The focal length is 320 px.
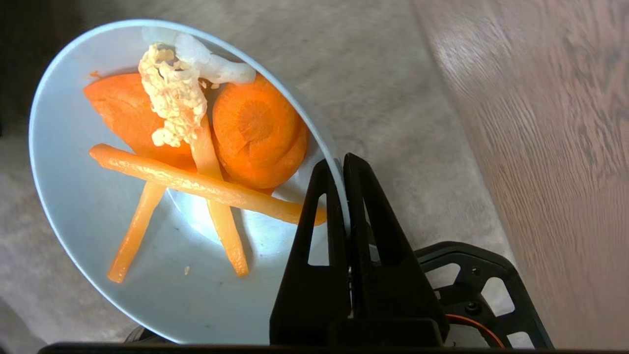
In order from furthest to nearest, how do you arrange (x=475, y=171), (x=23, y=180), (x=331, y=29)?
1. (x=23, y=180)
2. (x=475, y=171)
3. (x=331, y=29)

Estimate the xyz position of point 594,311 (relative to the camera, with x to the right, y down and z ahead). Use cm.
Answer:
(73.6, 35.2, 82.9)

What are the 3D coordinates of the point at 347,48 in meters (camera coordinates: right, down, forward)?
(0.067, -0.276, 0.673)

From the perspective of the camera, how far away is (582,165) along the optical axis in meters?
0.703

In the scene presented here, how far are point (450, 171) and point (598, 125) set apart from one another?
314mm

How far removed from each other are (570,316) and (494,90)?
0.657m

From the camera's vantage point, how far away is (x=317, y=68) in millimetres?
692

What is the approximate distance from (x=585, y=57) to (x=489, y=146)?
241mm

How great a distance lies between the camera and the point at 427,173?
750 mm

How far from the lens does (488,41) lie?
63.9 cm

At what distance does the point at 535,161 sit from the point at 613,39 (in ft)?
0.869

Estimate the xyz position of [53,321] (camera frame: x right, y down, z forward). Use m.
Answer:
(-0.880, 0.480, 1.046)

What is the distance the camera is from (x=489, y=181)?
740 millimetres

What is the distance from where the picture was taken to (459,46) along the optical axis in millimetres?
650

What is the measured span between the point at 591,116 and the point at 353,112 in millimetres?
504

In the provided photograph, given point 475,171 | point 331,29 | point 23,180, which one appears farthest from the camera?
point 23,180

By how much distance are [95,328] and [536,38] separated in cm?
144.2

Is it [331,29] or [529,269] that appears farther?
[529,269]

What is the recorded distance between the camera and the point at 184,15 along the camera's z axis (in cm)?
67.8

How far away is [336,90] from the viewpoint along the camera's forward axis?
0.704 meters

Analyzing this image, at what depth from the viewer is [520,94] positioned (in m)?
0.667

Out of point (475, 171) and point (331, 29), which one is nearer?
point (331, 29)

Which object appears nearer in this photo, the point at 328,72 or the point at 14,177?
the point at 328,72
